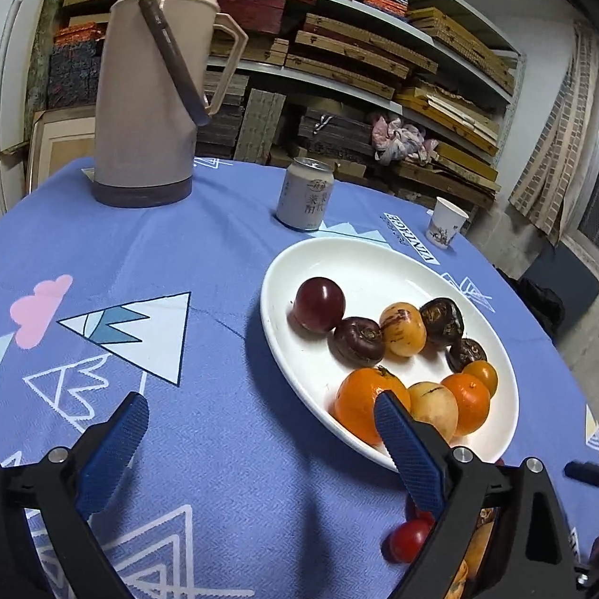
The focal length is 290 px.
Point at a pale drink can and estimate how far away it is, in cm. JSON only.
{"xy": [306, 194], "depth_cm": 34.0}
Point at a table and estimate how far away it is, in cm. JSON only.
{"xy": [175, 256], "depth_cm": 27.8}
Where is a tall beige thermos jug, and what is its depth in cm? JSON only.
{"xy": [147, 94], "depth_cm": 25.2}
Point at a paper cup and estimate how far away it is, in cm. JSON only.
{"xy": [446, 222], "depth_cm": 44.6}
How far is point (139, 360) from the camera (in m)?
0.183
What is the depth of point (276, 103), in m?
1.064
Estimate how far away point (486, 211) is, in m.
1.330
